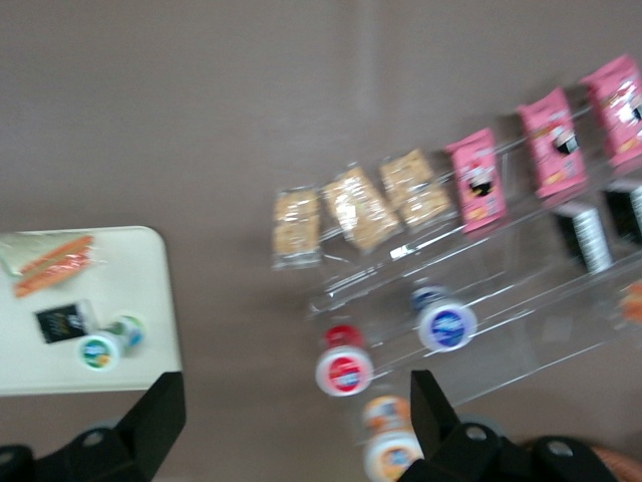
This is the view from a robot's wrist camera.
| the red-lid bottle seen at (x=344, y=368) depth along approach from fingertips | 26.2 centimeters |
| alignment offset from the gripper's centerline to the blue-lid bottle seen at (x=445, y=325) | Right: 13.9 centimeters / down: 7.1 centimeters |
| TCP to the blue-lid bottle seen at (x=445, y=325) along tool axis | 25.8 centimeters |
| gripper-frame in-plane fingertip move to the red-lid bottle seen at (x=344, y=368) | Right: 3.0 centimeters / down: 12.2 centimeters |
